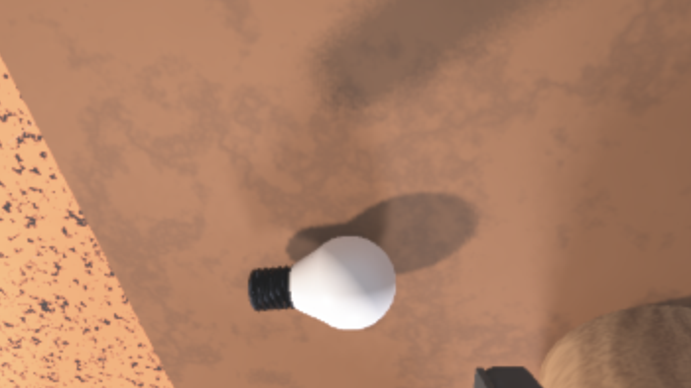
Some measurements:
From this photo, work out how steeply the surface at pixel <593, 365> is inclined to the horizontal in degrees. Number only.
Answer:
90
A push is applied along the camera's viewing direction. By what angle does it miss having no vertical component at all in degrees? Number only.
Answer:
57
